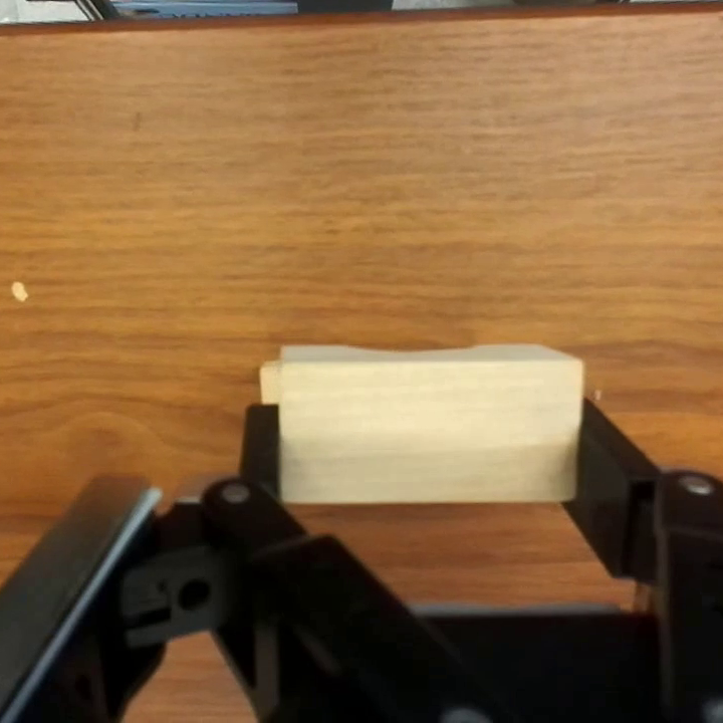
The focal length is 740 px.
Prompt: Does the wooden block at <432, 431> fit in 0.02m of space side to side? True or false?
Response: false

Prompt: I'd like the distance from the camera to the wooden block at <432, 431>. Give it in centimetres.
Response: Maybe 15.2cm.

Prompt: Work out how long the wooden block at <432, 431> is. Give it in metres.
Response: Roughly 0.062m.

